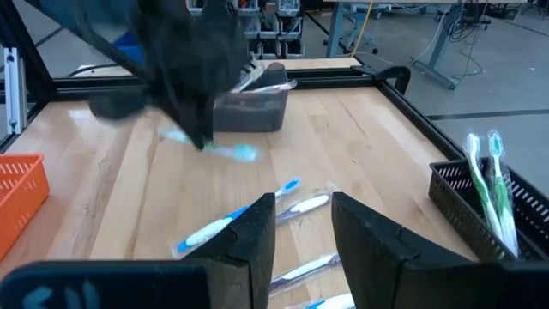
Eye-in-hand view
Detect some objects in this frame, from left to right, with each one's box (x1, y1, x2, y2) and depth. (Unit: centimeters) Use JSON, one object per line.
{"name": "orange plastic basket", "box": [0, 154, 50, 260], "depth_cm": 32.0}
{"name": "dark gray plastic bin", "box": [214, 63, 287, 132], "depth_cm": 47.8}
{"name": "wrapped purple toothbrush", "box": [269, 253, 341, 296], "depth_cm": 29.6}
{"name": "wrapped purple toothbrush", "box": [275, 182, 339, 225], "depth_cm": 39.2}
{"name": "black plastic basket", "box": [429, 161, 549, 261], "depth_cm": 34.2}
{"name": "green toothbrush", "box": [465, 133, 504, 241], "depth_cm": 39.1}
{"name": "green toothbrush", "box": [488, 130, 518, 257], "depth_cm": 35.3}

